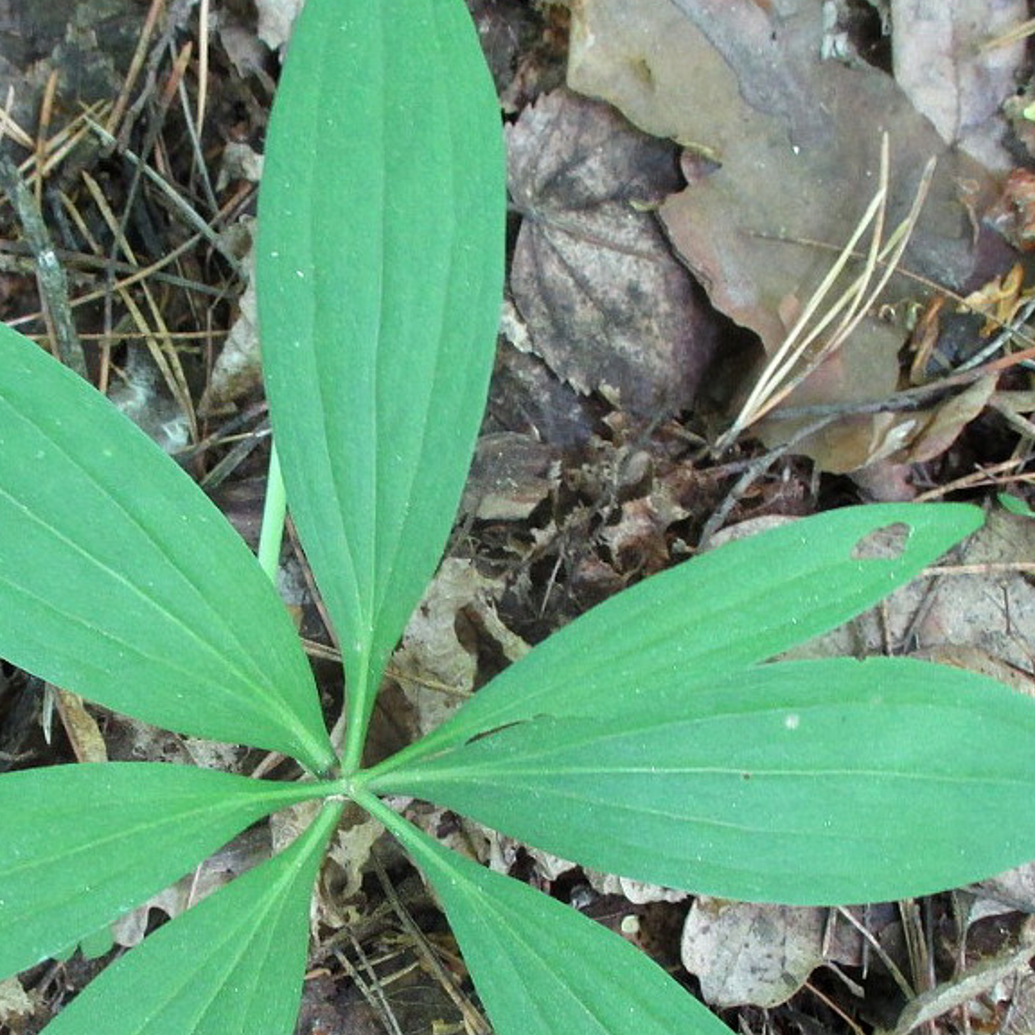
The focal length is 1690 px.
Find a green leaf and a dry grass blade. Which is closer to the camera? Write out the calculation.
Green leaf: at (378, 274), depth ≈ 28.0 cm
Dry grass blade: at (834, 300), depth ≈ 34.5 cm
Depths: 28.0 < 34.5
Closer to the camera: green leaf
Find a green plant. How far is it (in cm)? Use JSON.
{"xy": [236, 671], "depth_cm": 29.6}
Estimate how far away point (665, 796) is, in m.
0.28
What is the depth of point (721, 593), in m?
0.28
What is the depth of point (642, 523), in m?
0.34
